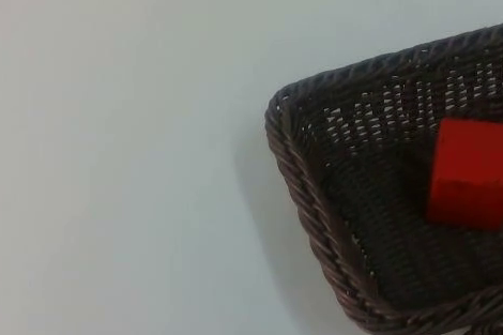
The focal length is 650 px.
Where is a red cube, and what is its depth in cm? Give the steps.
Position in the image: (476, 162)
Edge pixels: (469, 227), (482, 122)
Apparent size = sqrt((482 - 469)**2 + (227 - 122)**2) = 106 px
Physical size ~ 6.8 cm
Distance = focal length * physical size / apparent size = 650 * 6.8 / 106 = 41.7 cm
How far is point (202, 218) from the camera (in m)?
0.456
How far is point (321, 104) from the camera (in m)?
0.434
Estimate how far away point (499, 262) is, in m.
0.426
